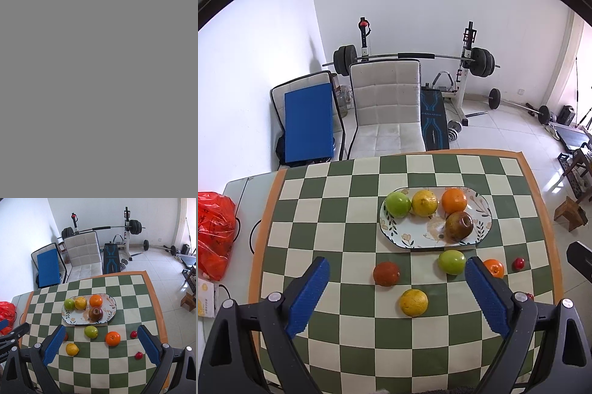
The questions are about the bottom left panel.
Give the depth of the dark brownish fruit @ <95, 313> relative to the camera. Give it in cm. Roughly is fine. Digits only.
39
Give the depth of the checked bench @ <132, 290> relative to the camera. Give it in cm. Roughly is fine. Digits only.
50
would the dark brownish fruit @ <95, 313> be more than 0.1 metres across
no
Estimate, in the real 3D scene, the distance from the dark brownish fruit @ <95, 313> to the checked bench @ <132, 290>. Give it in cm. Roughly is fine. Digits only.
25
